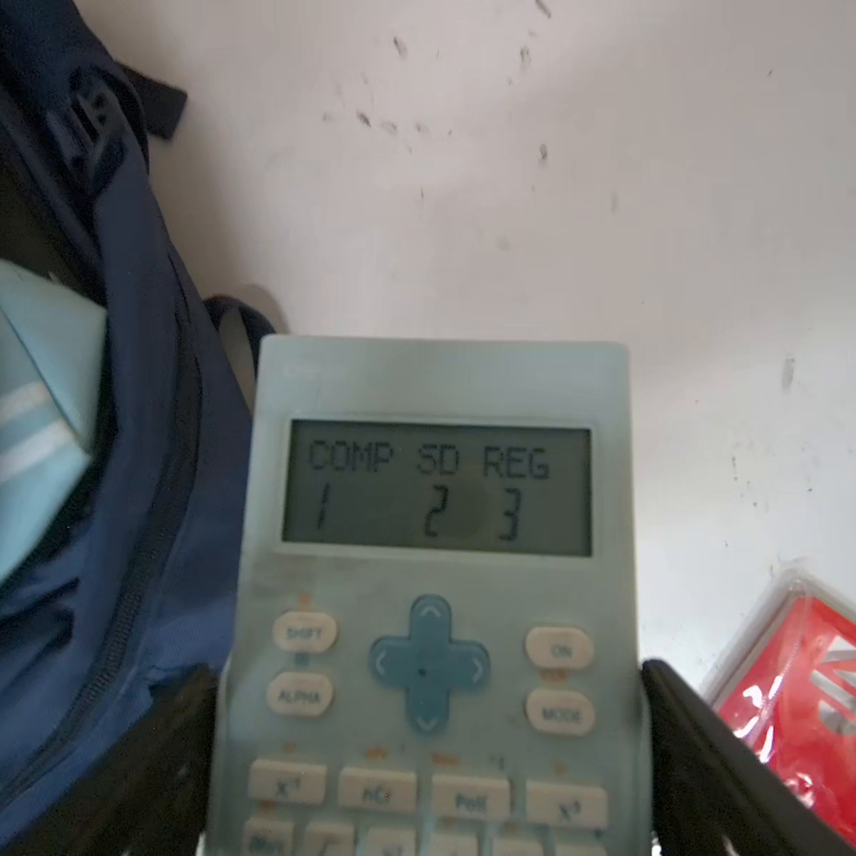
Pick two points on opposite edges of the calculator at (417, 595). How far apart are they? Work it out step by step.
True size ≈ 6.7 cm
Edges: (238, 595), (635, 595)
Size in pixels = 635 - 238 = 397 px
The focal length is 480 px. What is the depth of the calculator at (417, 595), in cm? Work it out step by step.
Distance = focal length · true size / size in pixels = 480 · 6.7 / 397 = 8.1 cm
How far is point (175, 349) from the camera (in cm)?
18.6
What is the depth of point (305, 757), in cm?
7.7
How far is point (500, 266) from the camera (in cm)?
23.4
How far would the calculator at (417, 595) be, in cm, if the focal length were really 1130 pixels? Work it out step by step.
Distance = focal length · true size / size in pixels = 1130 · 6.7 / 397 = 19.1 cm
